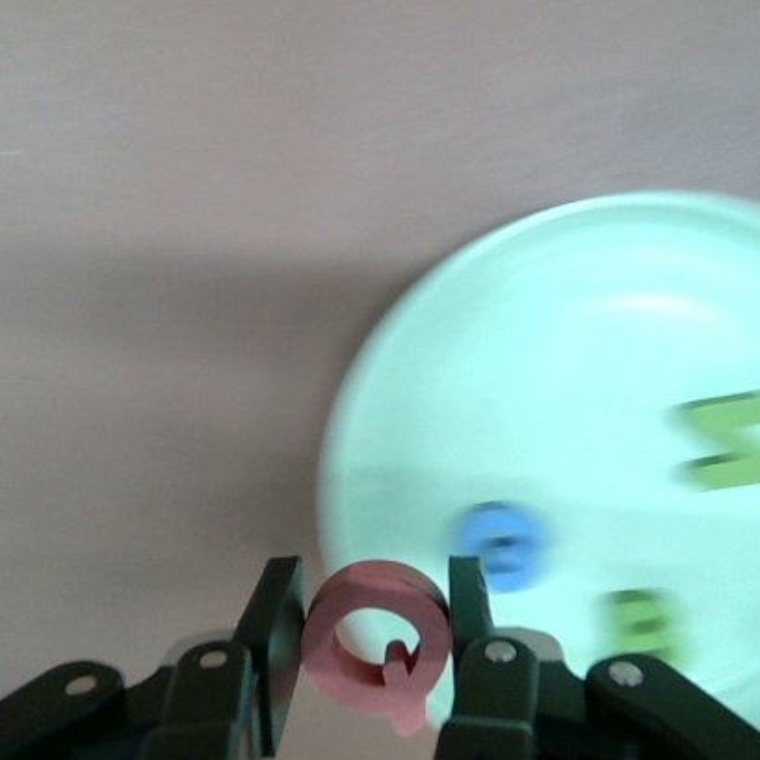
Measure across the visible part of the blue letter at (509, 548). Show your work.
True size: about 3.5 cm
Opposite edges: (470, 509), (538, 577)
Size in pixels = sqrt((538 - 470)^2 + (577 - 509)^2) = 96 px
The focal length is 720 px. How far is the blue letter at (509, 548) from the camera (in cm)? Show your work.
Depth = focal length * true size / size in pixels = 720 * 3.5 / 96 = 26.2 cm
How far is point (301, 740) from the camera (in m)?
0.274
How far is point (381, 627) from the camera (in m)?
0.181
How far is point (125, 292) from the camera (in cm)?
25.4
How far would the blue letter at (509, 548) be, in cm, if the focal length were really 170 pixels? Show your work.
Depth = focal length * true size / size in pixels = 170 * 3.5 / 96 = 6.2 cm
